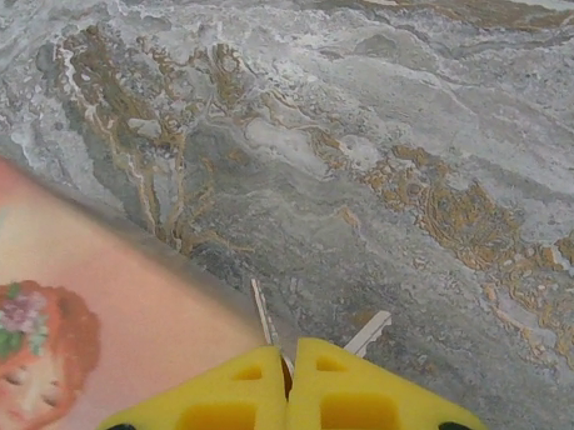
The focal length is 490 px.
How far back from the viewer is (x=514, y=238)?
0.596 feet

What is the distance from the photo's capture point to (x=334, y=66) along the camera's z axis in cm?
20.5

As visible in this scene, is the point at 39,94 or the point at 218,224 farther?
the point at 39,94

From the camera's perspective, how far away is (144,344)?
0.345 feet

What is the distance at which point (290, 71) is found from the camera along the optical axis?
0.21 meters

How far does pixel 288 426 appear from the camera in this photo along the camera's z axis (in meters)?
0.07

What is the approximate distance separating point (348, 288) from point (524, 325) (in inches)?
2.49

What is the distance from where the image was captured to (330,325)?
185mm

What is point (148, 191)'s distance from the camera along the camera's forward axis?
0.21 m

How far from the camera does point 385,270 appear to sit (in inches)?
7.33

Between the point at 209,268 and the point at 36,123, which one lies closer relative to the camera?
the point at 209,268

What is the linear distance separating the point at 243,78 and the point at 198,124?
2.8cm

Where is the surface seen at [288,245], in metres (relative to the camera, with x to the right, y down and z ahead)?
(0.000, 0.012, 0.193)

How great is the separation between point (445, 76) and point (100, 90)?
15.2 cm

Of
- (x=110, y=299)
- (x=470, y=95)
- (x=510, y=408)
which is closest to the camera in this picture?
(x=110, y=299)

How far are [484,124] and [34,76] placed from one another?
0.20 meters

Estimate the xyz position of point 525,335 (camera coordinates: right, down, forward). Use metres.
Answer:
(0.084, 0.042, 0.175)
